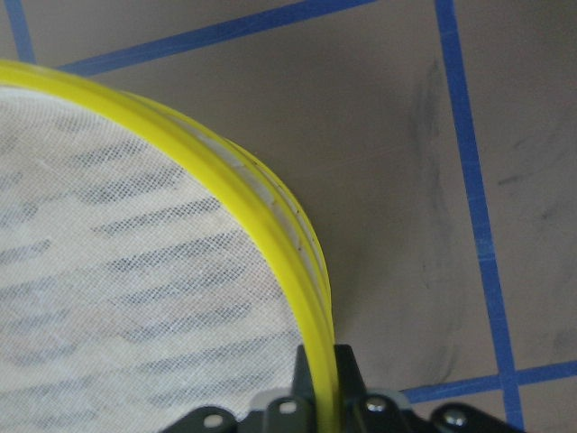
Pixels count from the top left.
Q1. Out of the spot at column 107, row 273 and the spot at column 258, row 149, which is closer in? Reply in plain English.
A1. It's the spot at column 107, row 273.

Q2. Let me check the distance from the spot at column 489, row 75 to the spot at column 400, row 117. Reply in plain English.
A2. 0.053 m or so.

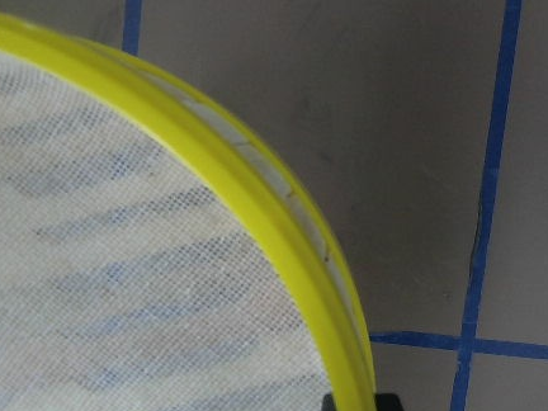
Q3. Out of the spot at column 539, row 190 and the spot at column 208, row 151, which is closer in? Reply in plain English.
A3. It's the spot at column 208, row 151.

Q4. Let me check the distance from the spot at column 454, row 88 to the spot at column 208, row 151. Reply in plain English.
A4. 0.289 m or so.

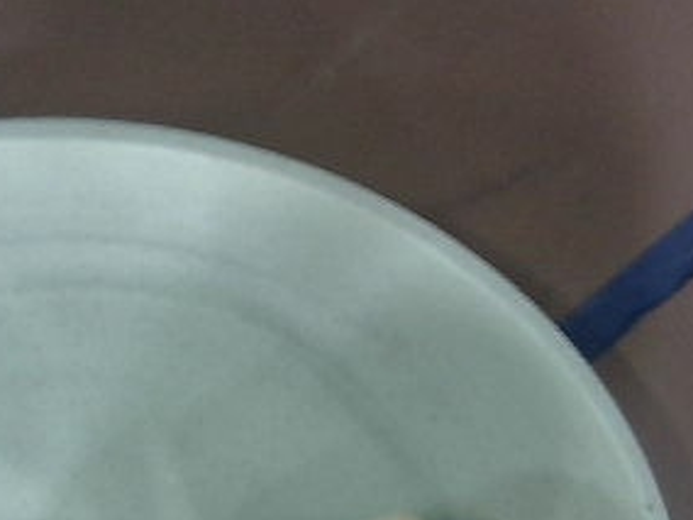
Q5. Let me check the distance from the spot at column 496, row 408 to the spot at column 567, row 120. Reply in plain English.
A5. 0.047 m or so.

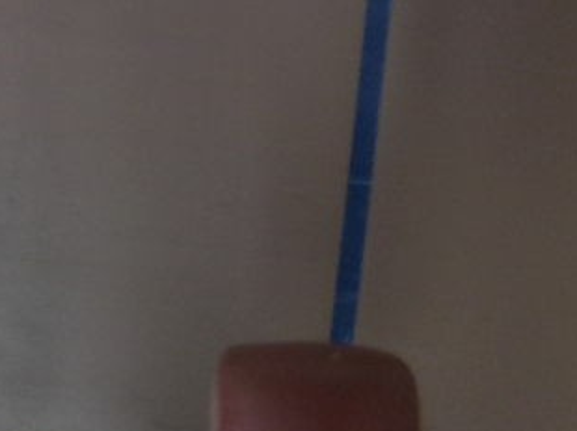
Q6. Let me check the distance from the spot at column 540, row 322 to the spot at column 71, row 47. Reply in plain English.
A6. 0.222 m or so.

